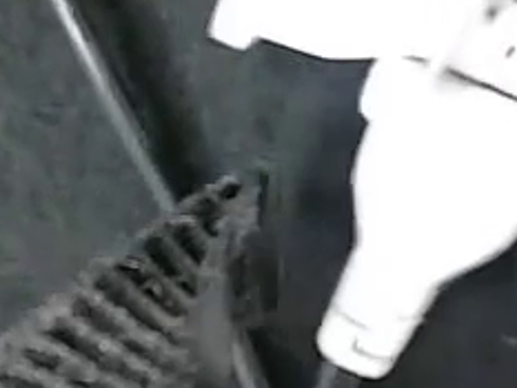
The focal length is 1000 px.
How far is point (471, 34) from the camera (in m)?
0.113
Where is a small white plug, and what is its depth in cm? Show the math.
Pixel: (458, 167)
Edges: (374, 377), (491, 91)
Size in the image = sqrt((491 - 374)^2 + (377 - 91)^2) = 309 px
Actual size: about 3.8 cm
Depth = focal length * actual size / size in the image = 1000 * 3.8 / 309 = 12.3 cm
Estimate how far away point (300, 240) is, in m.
0.127
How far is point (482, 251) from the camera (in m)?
0.115
